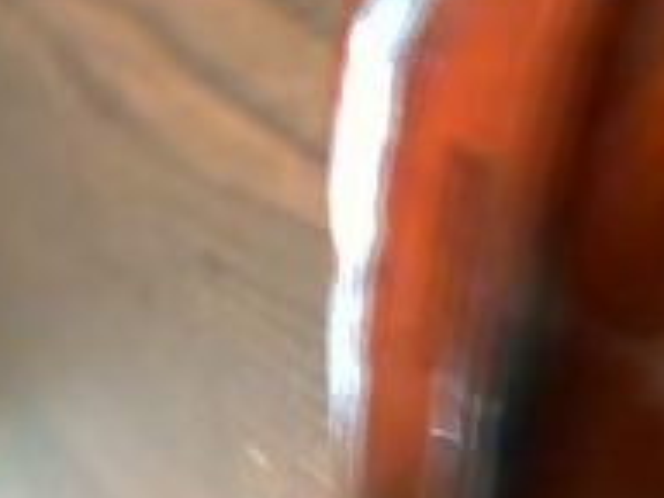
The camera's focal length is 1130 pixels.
The distance between the lens and the spot at pixel (236, 444) is 201 mm.
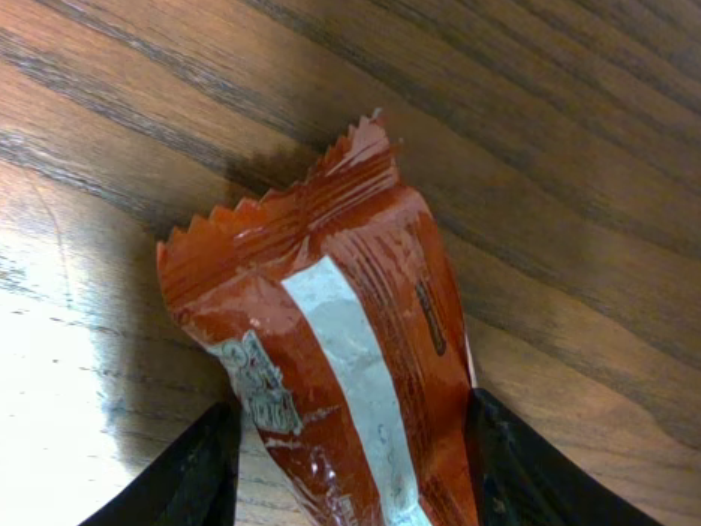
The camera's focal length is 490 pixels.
The distance between the lens and the spot at pixel (300, 283) is 77 mm.
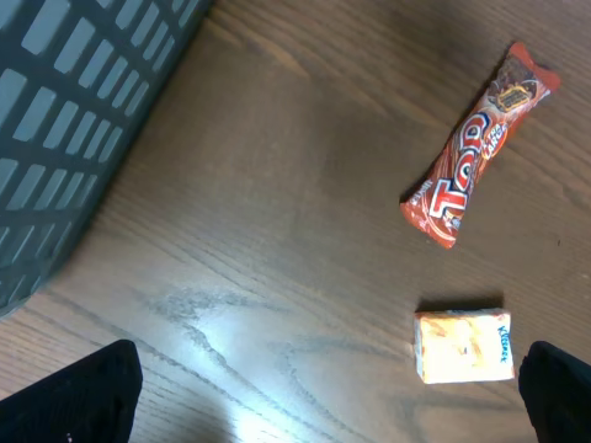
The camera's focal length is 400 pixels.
The distance between the lens and the spot at pixel (484, 224) is 328 mm.
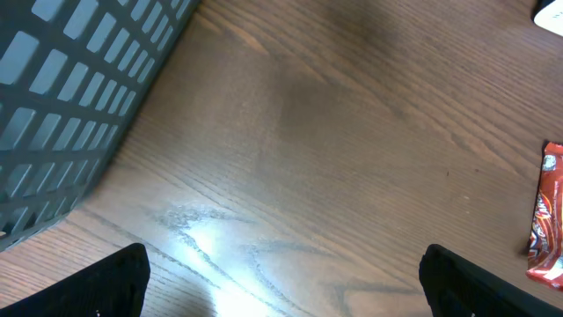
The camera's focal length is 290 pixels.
The distance between the lens and the spot at pixel (464, 275) is 73 mm.
